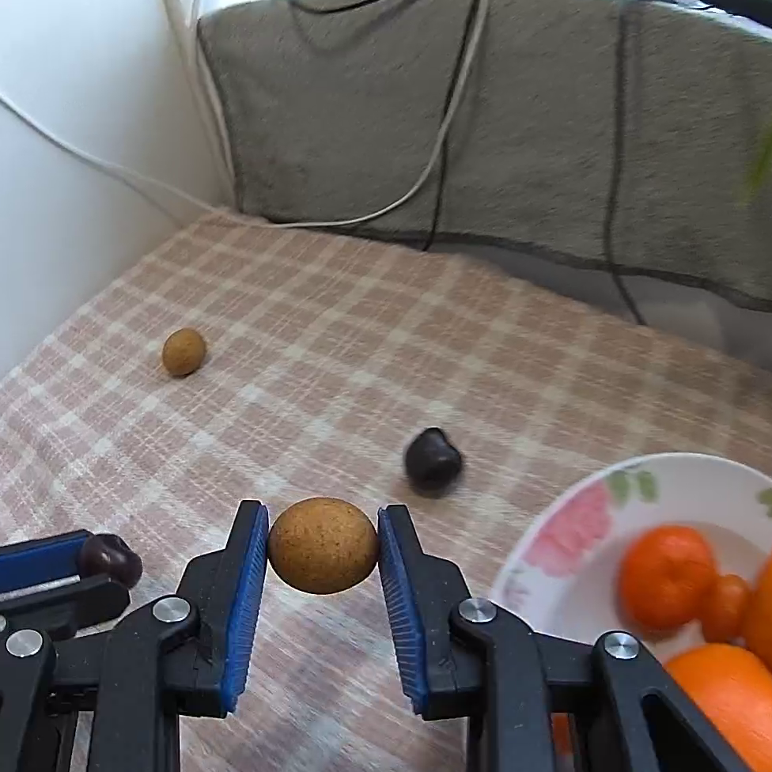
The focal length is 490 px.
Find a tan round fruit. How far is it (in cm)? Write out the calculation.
Pixel: (324, 546)
Edges: (322, 497), (322, 594)
Span in the image = 594 - 497 = 97 px
True span: about 2.6 cm
Distance = focal length * true span / span in the image = 490 * 2.6 / 97 = 13.1 cm
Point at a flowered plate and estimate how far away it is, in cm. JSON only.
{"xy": [558, 574], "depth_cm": 15.4}
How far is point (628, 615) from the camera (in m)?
0.14
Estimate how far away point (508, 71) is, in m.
0.23
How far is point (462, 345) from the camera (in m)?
0.27
